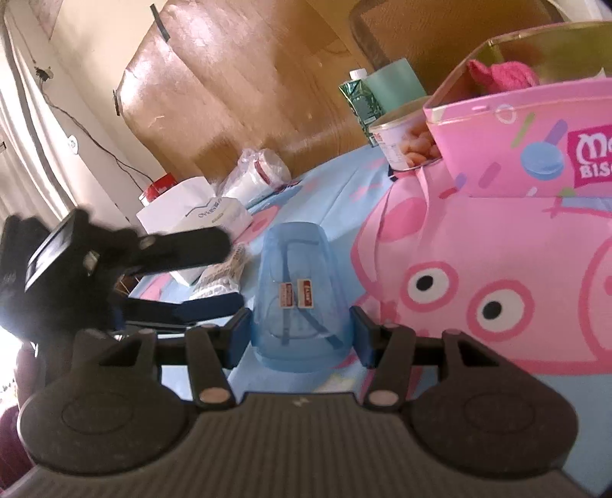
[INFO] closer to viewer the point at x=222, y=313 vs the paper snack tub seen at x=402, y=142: The point at x=222, y=313
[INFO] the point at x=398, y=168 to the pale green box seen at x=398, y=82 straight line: 7 inches
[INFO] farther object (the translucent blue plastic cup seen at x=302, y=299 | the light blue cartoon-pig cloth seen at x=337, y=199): The light blue cartoon-pig cloth
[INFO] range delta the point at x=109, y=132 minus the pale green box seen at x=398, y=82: 17 inches
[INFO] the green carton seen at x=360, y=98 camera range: 16 inches
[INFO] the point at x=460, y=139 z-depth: 6 inches
